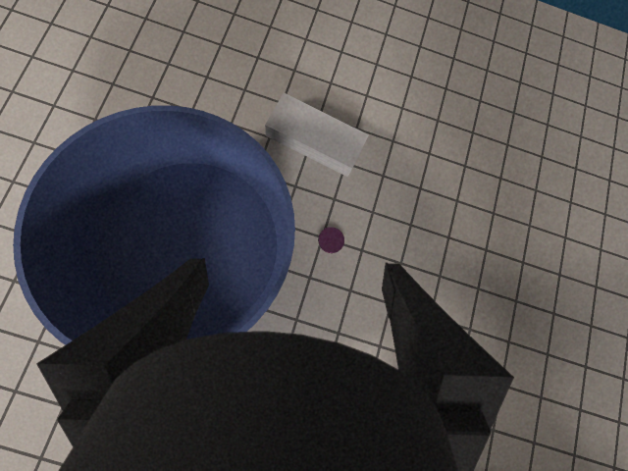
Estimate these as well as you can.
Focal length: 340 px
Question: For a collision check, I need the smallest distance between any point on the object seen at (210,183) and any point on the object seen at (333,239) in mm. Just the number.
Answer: 24

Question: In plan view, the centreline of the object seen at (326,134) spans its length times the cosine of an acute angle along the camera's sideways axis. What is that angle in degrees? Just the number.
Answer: 26

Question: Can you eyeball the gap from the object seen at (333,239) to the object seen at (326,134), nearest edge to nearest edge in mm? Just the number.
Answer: 39

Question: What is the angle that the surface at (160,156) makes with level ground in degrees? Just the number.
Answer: 77

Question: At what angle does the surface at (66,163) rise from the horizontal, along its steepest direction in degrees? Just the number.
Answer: 89

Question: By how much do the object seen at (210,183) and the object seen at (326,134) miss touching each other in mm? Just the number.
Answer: 30

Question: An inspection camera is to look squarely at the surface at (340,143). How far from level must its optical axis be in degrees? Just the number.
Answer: 90

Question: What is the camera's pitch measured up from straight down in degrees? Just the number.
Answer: 12

